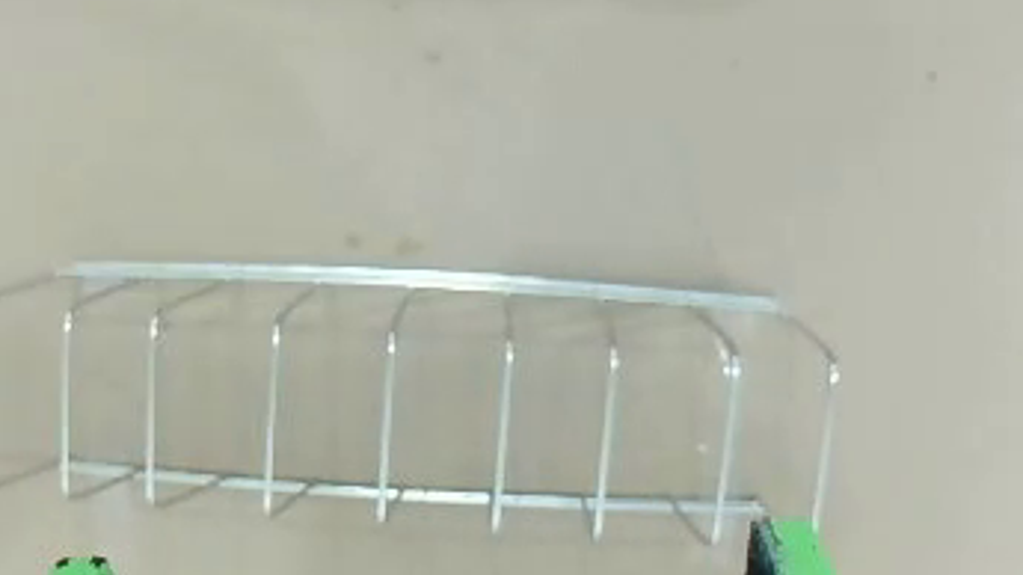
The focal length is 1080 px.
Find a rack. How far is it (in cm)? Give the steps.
Position in the image: (558, 336)
Edges: (388, 524), (406, 270)
Span in the image = sqrt((406 - 388)**2 + (524 - 270)**2) = 255 px
Physical span ~ 10.8 cm
Distance = focal length * physical span / span in the image = 1080 * 10.8 / 255 = 45.7 cm
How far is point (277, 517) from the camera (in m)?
0.454
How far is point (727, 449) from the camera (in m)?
0.440
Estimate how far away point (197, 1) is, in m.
0.437
